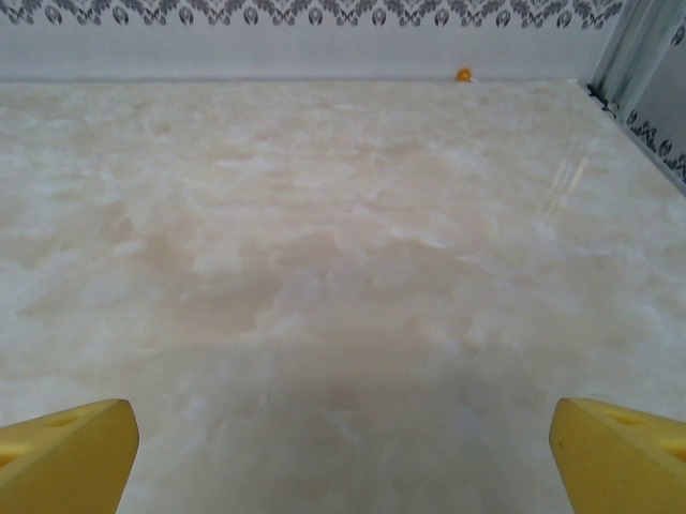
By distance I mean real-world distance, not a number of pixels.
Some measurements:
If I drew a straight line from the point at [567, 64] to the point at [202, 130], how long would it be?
37.3 cm
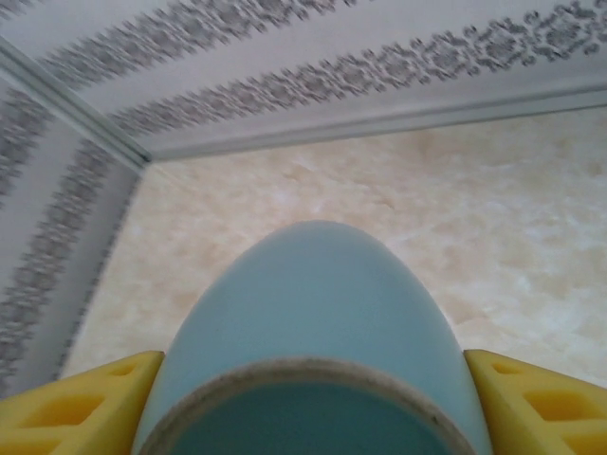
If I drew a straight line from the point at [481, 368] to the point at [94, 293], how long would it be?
78.7 cm
